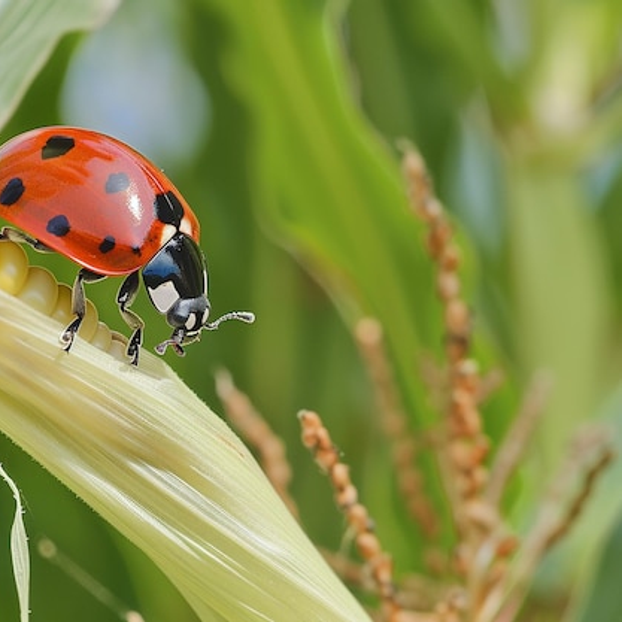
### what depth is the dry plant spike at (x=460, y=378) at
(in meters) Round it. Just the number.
0.23

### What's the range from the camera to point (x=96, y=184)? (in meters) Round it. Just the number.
0.19

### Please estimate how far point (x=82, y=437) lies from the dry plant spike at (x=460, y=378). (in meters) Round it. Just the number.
0.07

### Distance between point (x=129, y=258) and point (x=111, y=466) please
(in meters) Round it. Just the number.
0.03

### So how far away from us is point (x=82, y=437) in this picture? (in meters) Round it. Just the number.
0.18

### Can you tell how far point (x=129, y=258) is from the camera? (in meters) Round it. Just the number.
0.20

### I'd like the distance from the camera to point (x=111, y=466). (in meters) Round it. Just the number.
0.18

